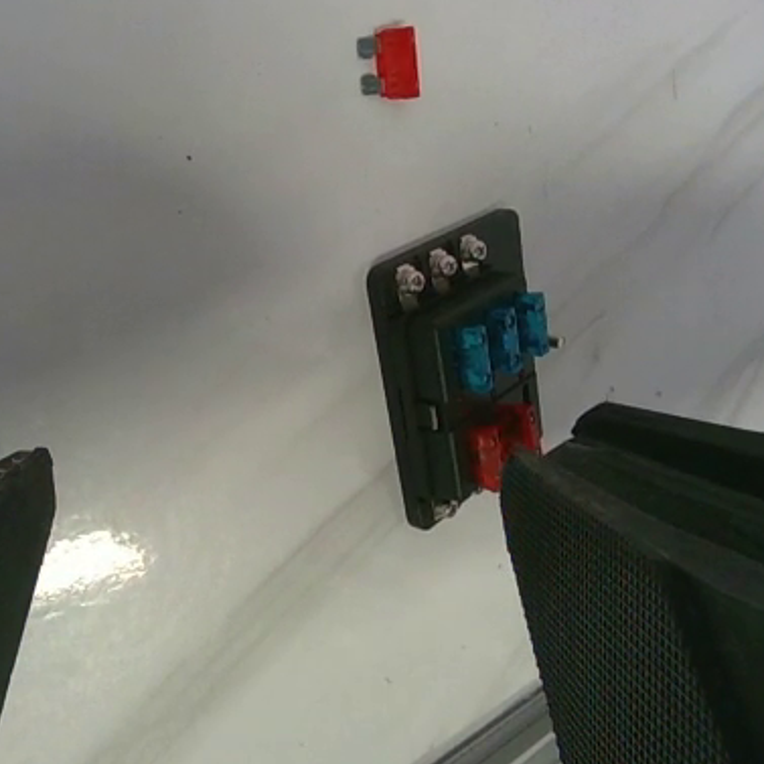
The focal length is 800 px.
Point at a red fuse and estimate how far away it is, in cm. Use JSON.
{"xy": [394, 78], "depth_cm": 21.4}
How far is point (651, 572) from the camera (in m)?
0.085
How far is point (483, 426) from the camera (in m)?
0.230
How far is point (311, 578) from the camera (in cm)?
22.3
